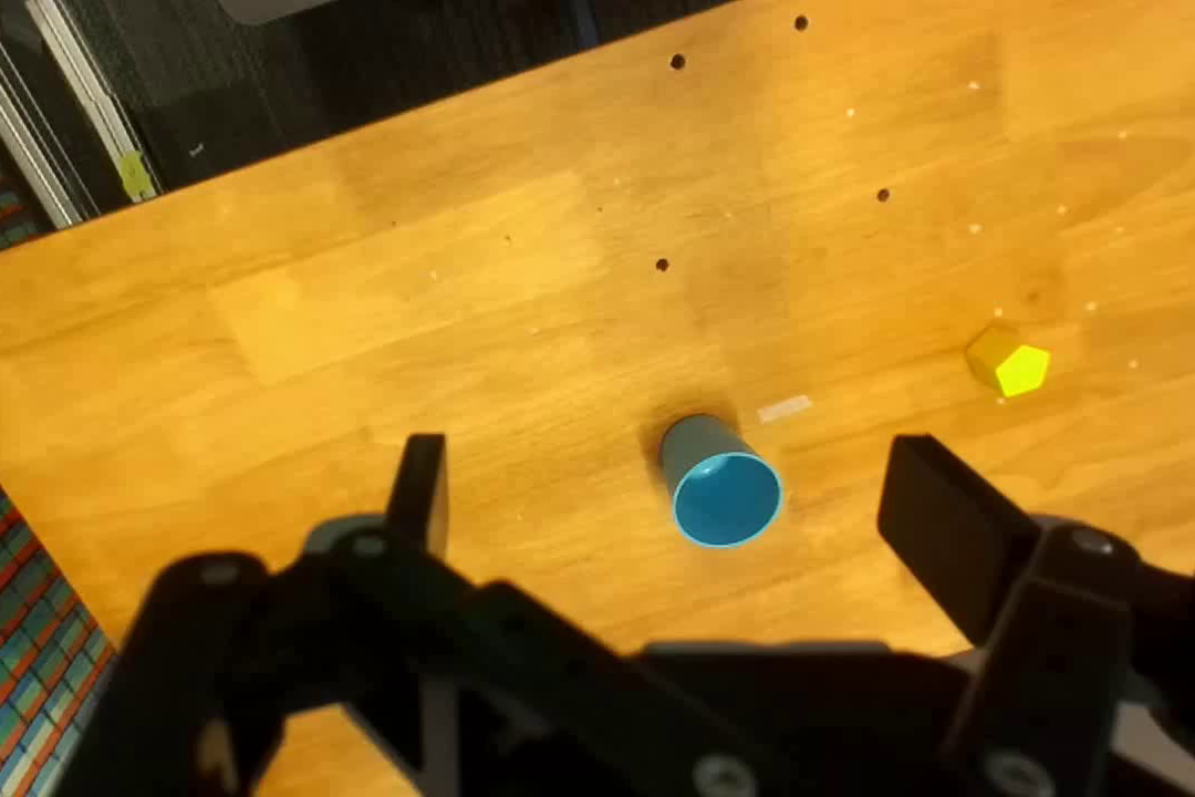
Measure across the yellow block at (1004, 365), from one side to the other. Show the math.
True size ≈ 4.4 cm
Edges: (989, 388), (1022, 339)
Size in pixels = √((1022 - 989)² + (388 - 339)²) = 59 px
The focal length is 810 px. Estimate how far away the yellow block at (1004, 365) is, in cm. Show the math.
Depth = focal length · true size / size in pixels = 810 · 4.4 / 59 = 60.4 cm
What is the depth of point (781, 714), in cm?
8.6
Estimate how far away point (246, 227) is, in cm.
55.5
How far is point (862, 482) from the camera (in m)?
0.686
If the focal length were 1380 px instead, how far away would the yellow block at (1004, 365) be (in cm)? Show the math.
Depth = focal length · true size / size in pixels = 1380 · 4.4 / 59 = 102.9 cm
